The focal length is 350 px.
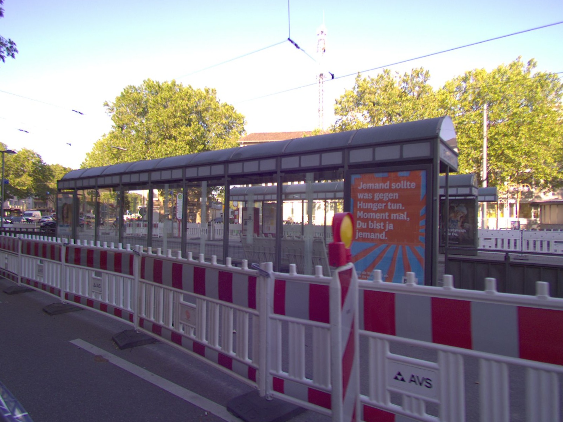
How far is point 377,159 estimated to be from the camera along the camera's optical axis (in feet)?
18.2

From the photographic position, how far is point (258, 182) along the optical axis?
906 centimetres

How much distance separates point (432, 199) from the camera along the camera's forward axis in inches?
195

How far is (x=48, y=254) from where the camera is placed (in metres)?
5.81

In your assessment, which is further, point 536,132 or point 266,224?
point 536,132

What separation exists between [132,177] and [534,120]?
35.4 m

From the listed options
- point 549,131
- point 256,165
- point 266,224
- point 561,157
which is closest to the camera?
point 256,165

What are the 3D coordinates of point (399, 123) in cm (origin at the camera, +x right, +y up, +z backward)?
(192, 140, -580)

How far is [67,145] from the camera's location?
19752 millimetres

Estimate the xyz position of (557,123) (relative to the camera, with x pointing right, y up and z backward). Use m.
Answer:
(26.25, 8.13, -34.30)

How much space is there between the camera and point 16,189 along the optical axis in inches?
2914

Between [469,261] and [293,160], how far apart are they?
323 cm

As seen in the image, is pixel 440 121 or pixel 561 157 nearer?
pixel 440 121

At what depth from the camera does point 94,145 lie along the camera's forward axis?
75.0 m

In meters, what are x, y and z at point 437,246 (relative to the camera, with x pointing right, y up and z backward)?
(2.14, -0.47, -4.90)

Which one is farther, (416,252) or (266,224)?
(266,224)

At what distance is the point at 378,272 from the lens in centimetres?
1055

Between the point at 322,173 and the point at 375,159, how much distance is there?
2343 millimetres

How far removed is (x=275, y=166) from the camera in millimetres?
6651

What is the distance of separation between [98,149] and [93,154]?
76.9 inches

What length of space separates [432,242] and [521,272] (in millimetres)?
7969

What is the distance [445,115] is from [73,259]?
19.9ft

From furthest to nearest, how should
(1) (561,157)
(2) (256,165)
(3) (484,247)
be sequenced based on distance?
(1) (561,157), (2) (256,165), (3) (484,247)
